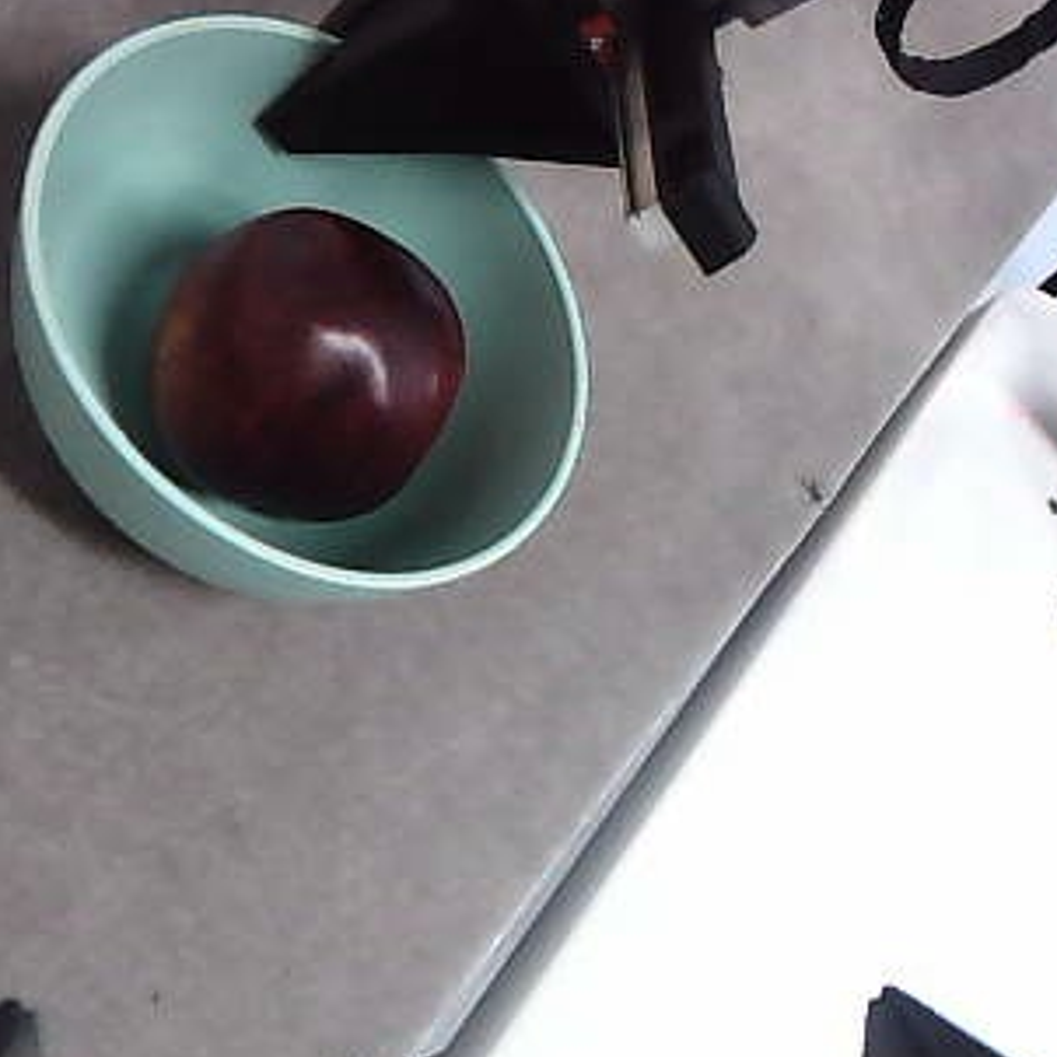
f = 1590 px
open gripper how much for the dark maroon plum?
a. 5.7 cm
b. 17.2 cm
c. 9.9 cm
a
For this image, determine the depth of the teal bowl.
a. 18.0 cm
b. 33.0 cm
b
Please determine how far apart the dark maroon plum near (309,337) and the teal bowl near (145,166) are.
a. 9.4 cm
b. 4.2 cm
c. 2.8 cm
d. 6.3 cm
d
